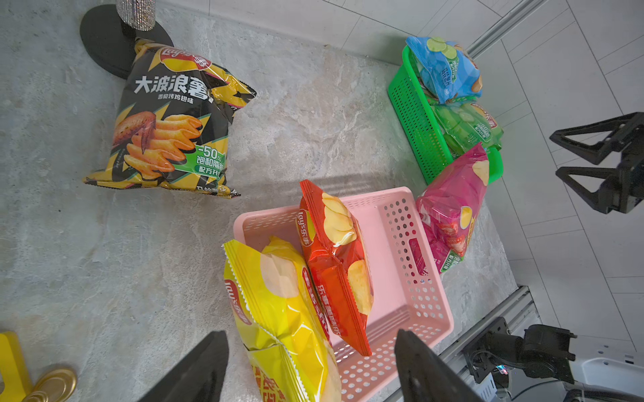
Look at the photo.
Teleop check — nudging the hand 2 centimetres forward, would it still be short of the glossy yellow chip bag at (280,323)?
yes

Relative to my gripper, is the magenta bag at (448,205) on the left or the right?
right

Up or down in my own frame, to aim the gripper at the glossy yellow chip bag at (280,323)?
down

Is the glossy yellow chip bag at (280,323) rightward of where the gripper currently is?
no

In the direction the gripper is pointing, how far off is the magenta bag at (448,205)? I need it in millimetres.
303 millimetres

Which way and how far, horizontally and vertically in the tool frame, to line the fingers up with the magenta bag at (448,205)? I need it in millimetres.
right by 245 millimetres / down by 88 millimetres

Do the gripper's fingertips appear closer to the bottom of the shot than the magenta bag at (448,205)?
yes

